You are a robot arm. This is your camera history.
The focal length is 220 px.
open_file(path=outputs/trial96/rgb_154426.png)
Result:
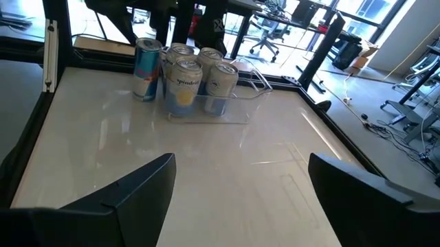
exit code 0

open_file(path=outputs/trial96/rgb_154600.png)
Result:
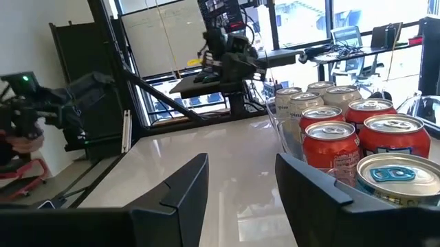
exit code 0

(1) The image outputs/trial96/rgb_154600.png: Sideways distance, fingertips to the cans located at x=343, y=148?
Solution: right 11.7 centimetres
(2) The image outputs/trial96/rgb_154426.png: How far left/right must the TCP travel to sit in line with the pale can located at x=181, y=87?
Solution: left 9.6 centimetres
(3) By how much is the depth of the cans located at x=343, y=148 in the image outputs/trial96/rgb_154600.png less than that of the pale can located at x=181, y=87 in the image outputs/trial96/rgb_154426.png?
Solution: 21.6 centimetres
